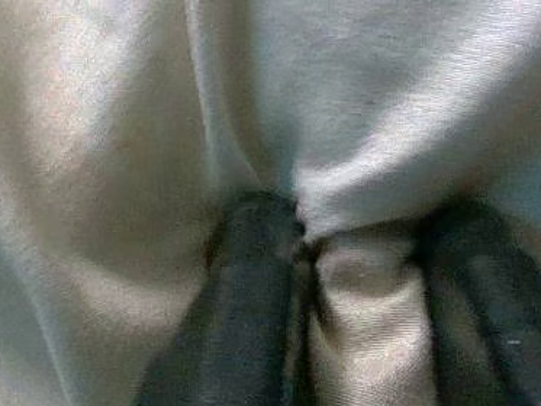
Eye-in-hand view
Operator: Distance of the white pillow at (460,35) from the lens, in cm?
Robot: approx. 7.0 centimetres
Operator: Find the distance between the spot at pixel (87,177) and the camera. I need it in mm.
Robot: approx. 77 millimetres
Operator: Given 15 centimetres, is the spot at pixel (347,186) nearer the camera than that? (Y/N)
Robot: Y
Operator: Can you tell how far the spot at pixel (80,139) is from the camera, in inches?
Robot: approx. 3.0 inches
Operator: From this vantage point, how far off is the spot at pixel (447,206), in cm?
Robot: approx. 8.2 centimetres
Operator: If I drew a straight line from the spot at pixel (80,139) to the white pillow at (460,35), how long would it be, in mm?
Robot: approx. 49 millimetres
